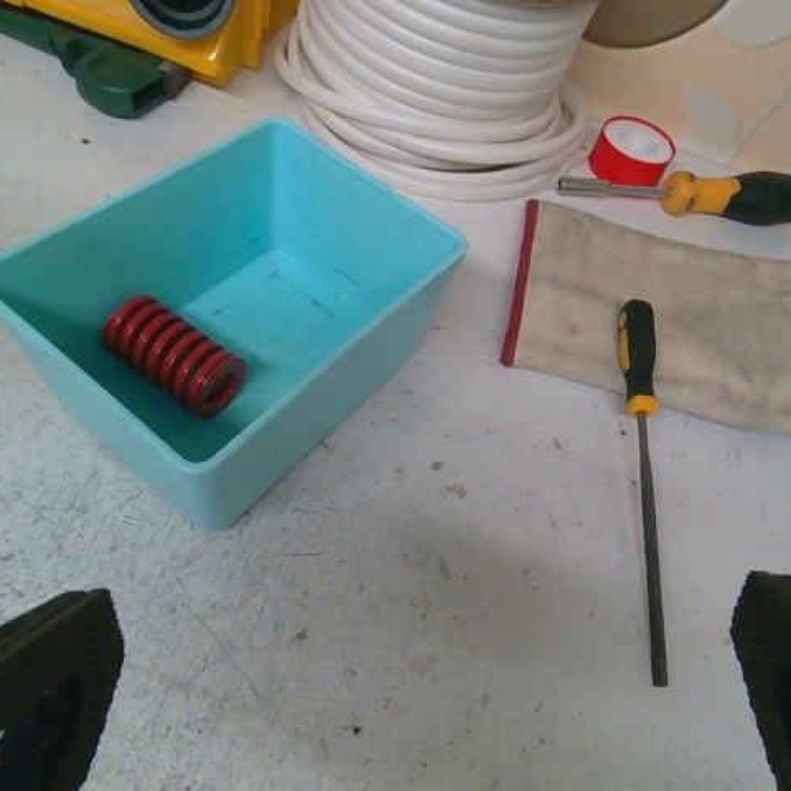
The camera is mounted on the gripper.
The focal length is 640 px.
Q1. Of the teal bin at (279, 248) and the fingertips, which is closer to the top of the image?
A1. The teal bin at (279, 248) is nearer the top of the image than the fingertips.

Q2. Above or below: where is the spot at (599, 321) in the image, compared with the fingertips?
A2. The spot at (599, 321) appears above the fingertips in the image.

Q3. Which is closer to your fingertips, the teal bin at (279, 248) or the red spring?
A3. It would be the red spring.

